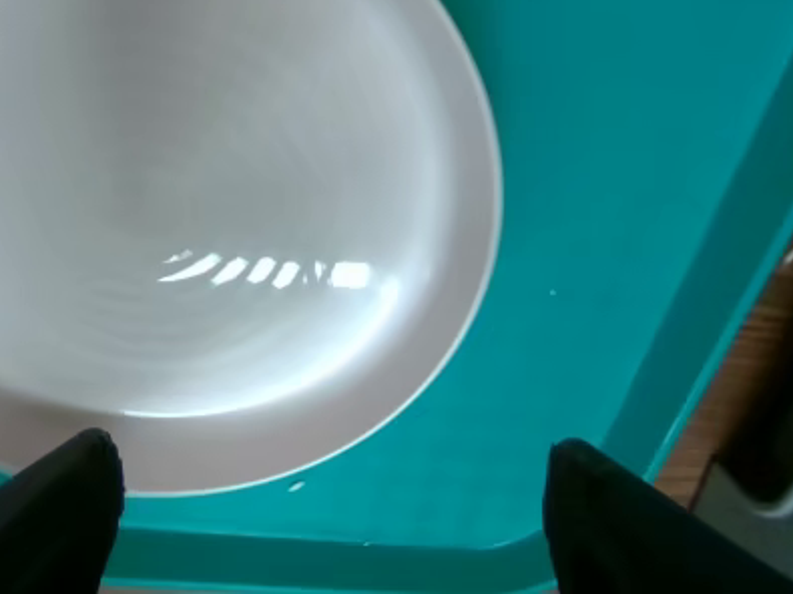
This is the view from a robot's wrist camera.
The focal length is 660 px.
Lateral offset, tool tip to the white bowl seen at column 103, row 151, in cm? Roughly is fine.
6 centimeters to the left

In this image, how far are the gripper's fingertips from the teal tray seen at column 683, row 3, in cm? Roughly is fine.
approximately 14 centimeters

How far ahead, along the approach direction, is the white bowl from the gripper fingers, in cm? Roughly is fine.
approximately 9 centimeters

